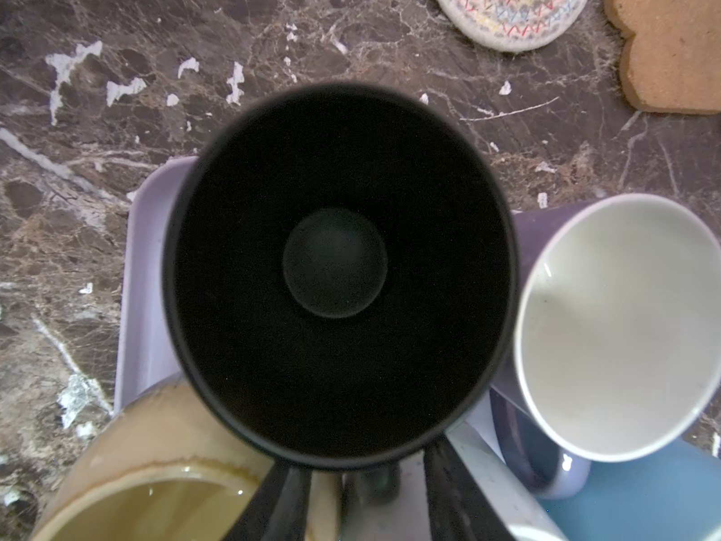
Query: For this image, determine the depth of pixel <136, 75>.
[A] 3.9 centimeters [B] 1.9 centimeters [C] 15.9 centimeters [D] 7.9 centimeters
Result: [C] 15.9 centimeters
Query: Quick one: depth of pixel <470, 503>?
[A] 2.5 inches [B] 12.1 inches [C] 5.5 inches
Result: [A] 2.5 inches
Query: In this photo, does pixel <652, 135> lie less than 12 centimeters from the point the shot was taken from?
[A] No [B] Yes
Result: [A] No
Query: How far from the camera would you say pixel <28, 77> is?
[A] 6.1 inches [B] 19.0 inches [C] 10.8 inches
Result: [A] 6.1 inches
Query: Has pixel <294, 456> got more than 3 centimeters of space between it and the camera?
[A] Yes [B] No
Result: [A] Yes
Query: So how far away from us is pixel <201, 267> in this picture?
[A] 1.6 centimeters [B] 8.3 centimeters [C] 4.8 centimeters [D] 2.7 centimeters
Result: [B] 8.3 centimeters
